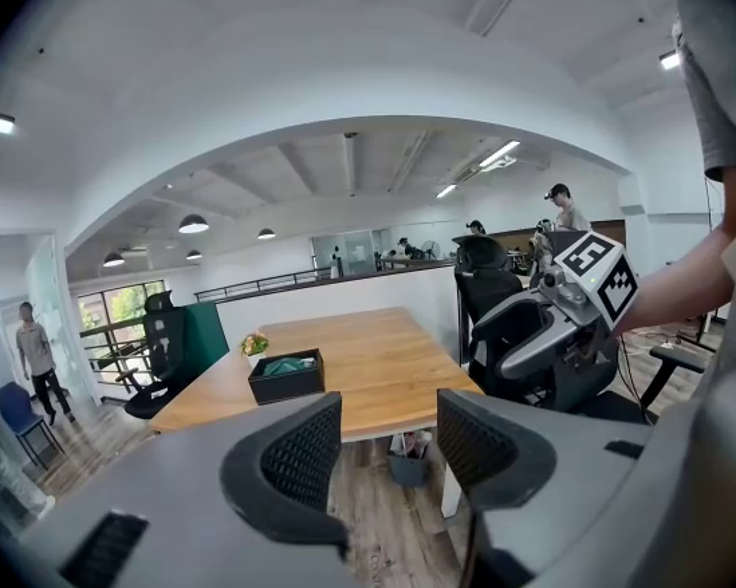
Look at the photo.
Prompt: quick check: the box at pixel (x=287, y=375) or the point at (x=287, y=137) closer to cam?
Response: box at pixel (x=287, y=375)

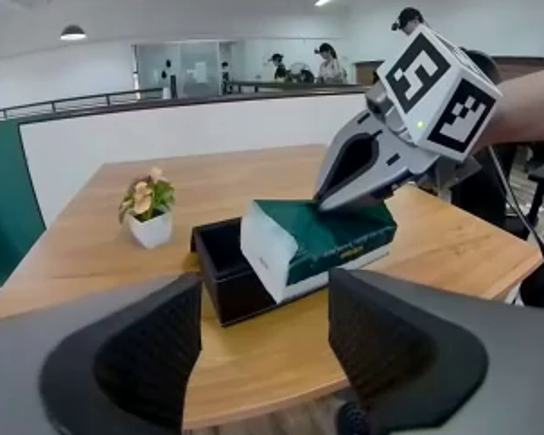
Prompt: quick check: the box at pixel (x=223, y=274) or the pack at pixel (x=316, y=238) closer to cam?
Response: pack

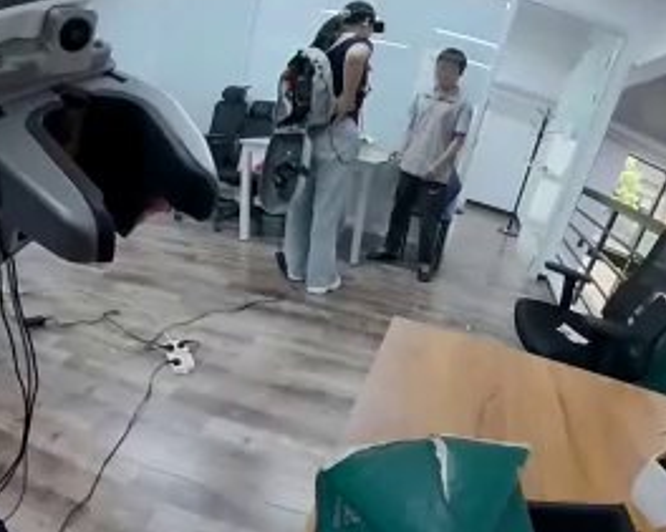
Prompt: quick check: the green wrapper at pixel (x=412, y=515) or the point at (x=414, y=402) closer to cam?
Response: green wrapper at pixel (x=412, y=515)

